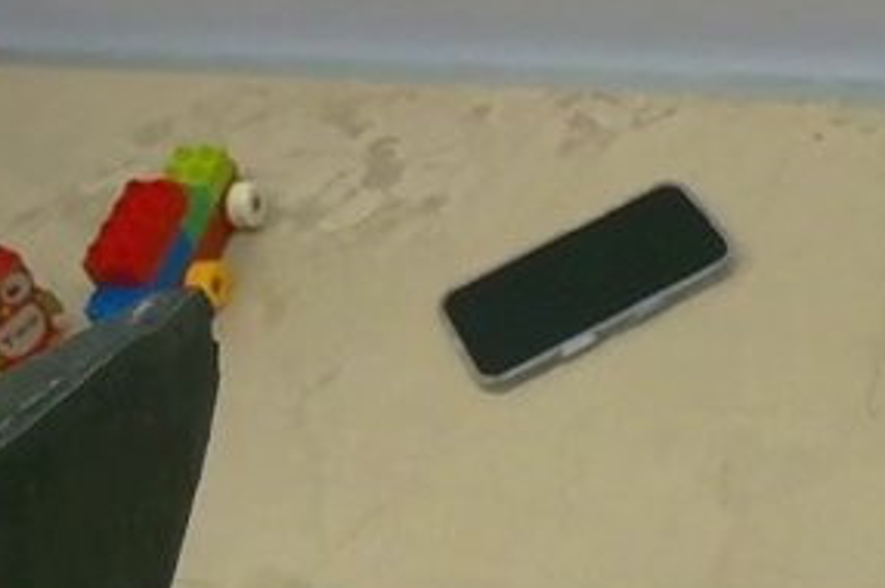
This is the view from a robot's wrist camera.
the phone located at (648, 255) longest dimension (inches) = 5.8
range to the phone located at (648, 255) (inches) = 28.0
